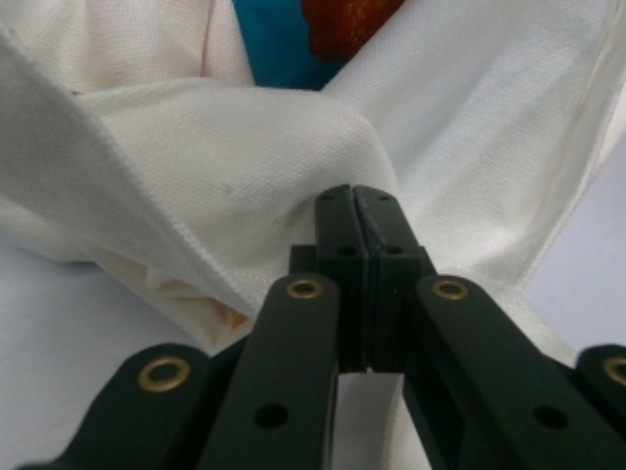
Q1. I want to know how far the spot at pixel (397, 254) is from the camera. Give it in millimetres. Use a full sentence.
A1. The distance from the camera to the spot at pixel (397, 254) is 82 mm.

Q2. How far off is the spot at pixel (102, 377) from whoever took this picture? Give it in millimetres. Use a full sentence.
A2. The spot at pixel (102, 377) sits 126 mm from the camera.

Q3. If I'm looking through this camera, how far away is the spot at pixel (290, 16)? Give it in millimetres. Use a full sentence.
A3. From the lens, the spot at pixel (290, 16) is about 131 mm away.

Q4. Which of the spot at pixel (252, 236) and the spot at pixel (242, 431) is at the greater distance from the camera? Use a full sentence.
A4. Between the spot at pixel (252, 236) and the spot at pixel (242, 431), the greater distance from the camera belongs to the spot at pixel (252, 236).

